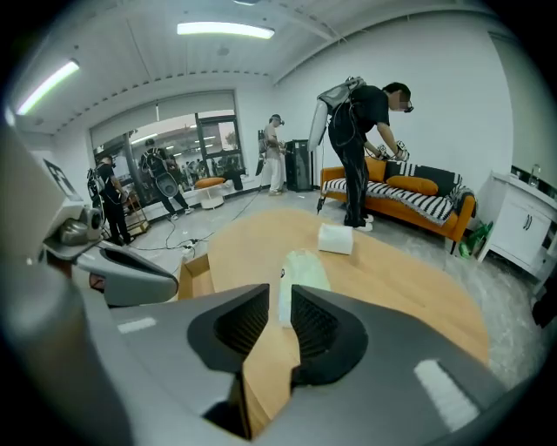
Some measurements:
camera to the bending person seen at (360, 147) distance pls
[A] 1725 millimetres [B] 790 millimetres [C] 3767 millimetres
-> [B] 790 millimetres
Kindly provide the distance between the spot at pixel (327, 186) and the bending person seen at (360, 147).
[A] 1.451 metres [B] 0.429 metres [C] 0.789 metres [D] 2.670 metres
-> [C] 0.789 metres
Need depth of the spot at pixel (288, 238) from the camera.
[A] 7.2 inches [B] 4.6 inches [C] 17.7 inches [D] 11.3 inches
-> [C] 17.7 inches
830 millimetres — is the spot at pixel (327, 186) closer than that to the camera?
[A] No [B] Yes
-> [A] No
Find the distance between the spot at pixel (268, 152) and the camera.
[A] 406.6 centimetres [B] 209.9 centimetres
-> [B] 209.9 centimetres
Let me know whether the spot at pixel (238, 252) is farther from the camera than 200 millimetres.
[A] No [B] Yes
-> [B] Yes
